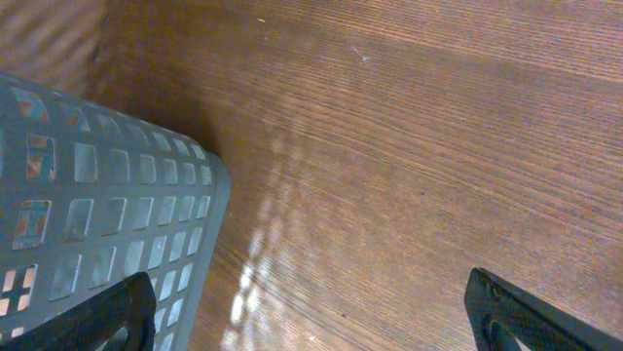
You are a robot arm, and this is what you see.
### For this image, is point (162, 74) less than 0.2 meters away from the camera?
No.

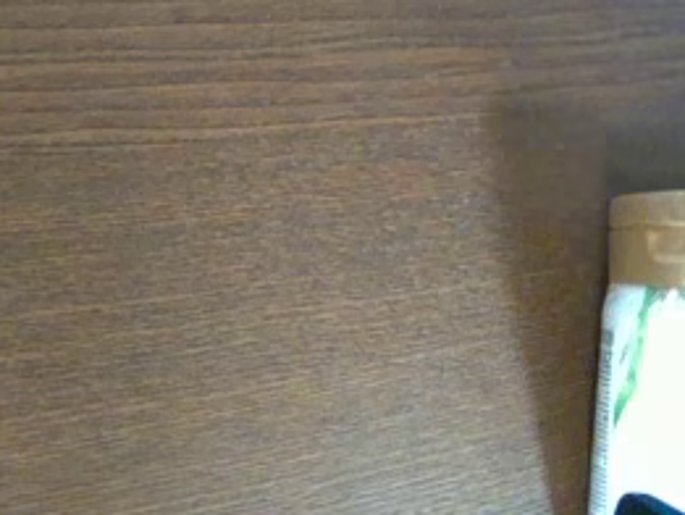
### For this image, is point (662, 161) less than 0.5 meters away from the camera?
Yes.

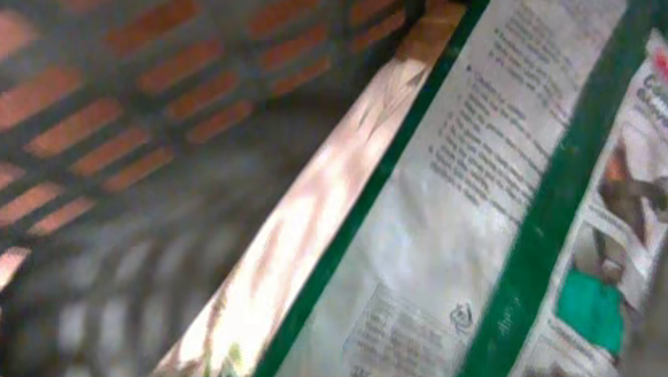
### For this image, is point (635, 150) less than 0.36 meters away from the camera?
Yes.

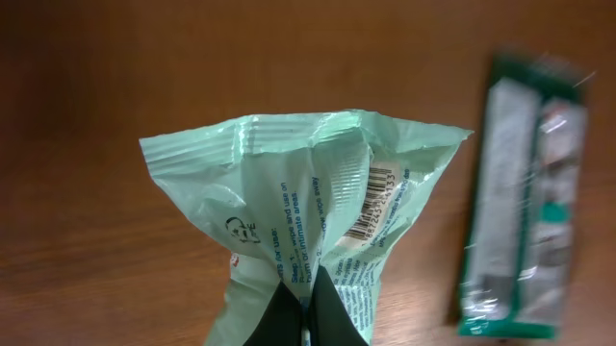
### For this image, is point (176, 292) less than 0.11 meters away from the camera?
No.

